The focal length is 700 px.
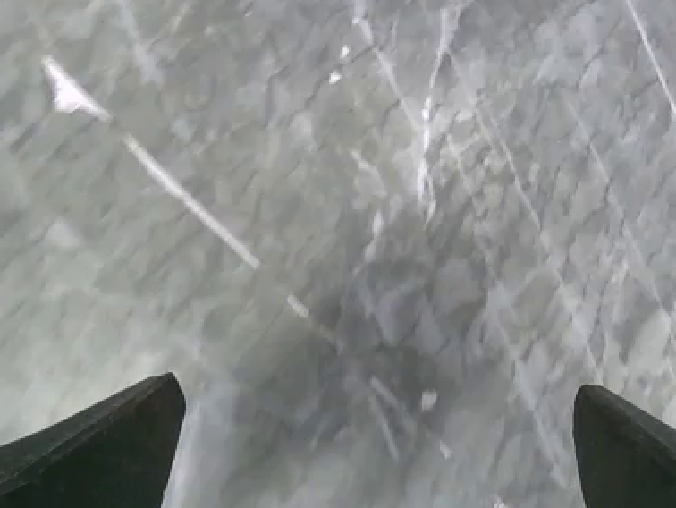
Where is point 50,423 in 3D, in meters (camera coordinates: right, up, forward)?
(-0.093, -0.055, 0.231)

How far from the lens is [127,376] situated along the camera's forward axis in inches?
9.30

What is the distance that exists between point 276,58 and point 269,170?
0.137ft

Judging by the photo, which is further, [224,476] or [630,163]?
[630,163]

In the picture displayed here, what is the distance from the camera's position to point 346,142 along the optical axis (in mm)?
258

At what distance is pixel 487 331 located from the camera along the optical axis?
9.90 inches

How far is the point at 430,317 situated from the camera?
25.0cm

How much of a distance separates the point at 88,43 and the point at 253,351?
0.12m

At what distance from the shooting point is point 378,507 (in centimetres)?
23.7

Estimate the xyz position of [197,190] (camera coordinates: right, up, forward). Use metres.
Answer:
(-0.048, 0.021, 0.249)

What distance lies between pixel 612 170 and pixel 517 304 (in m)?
0.07

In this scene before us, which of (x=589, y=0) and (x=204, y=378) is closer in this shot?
(x=204, y=378)

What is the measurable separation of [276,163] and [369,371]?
0.08m

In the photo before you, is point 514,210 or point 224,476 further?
point 514,210

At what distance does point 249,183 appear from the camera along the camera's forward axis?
0.25 m

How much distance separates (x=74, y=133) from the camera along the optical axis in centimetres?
24.8

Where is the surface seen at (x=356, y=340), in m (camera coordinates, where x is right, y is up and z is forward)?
(0.007, -0.031, 0.246)

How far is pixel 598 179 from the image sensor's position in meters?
0.27

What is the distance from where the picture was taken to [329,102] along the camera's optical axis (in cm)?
26.0

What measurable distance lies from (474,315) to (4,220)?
0.534 ft

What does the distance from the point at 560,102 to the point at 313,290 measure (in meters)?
0.12
